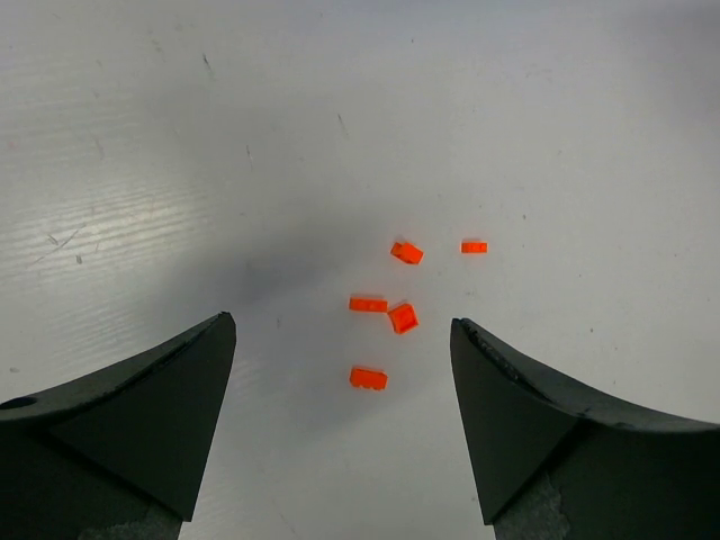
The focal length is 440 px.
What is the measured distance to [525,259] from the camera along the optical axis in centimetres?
34.8

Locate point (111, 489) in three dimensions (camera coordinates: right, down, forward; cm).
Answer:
(-4.4, 3.9, 7.8)

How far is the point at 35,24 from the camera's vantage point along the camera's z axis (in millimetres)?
225

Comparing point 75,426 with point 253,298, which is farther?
point 253,298

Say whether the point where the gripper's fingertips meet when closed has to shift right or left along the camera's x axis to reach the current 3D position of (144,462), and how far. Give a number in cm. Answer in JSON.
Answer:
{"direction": "left", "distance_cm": 3.8}

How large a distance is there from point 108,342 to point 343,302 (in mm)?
140

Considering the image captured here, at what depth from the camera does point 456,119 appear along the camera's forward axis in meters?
0.319

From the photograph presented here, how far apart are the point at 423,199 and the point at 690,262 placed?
300 mm

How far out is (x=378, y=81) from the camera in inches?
11.63

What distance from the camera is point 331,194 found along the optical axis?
0.287m

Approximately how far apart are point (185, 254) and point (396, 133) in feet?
0.525

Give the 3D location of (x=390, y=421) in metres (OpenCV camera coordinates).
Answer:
(0.023, 0.105, 0.311)

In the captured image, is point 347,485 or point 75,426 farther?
point 347,485

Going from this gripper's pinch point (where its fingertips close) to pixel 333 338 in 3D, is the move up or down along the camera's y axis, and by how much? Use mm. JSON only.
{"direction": "down", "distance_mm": 26}

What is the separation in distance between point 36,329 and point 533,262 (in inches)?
13.22

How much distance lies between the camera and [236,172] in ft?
0.869

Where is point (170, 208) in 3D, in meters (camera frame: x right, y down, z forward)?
(-0.108, -0.037, 0.253)

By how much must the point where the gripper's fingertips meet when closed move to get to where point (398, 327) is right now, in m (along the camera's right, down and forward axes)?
(0.034, 0.020, 0.153)

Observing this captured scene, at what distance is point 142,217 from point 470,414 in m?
0.209

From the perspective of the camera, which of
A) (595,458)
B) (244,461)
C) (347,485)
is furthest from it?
(347,485)

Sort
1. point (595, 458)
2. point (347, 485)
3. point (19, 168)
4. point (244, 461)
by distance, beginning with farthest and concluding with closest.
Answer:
point (347, 485) → point (244, 461) → point (19, 168) → point (595, 458)

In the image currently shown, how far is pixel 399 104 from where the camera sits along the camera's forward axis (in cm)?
30.2

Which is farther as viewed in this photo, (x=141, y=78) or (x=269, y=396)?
(x=269, y=396)

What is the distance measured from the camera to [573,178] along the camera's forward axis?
362 mm

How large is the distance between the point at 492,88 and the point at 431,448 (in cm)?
27.3

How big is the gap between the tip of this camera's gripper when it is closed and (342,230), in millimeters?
149

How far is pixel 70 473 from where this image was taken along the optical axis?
0.067 metres
